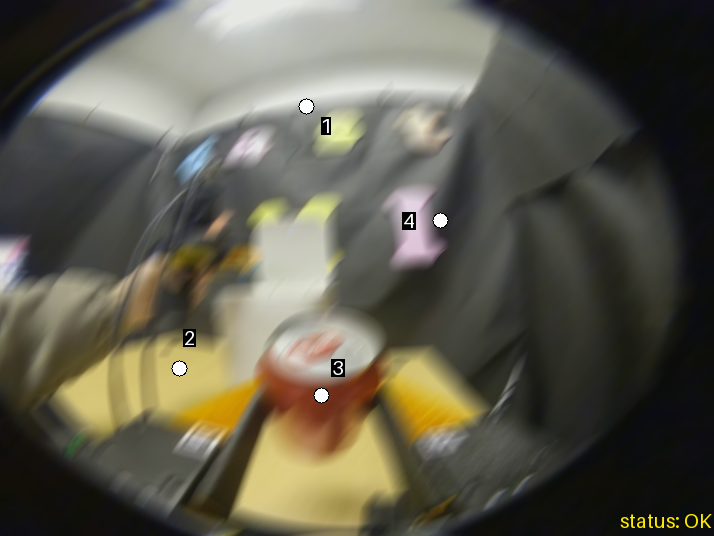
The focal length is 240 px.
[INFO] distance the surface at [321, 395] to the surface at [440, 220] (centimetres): 84.2
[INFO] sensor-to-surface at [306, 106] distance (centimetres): 98.3
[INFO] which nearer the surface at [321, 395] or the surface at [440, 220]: surface at [321, 395]
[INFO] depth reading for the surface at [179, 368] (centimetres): 53.2
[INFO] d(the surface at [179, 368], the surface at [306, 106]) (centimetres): 147.5
